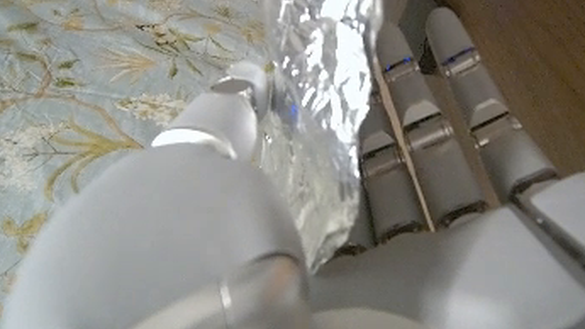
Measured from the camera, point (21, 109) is 604 mm away.
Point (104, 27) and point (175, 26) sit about 129 mm from each other.
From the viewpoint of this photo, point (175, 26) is 843 mm away.
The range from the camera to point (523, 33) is 264 mm.
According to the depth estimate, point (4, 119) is 585 mm from the camera.
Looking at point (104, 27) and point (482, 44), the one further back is point (104, 27).
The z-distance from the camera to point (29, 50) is 698 mm.
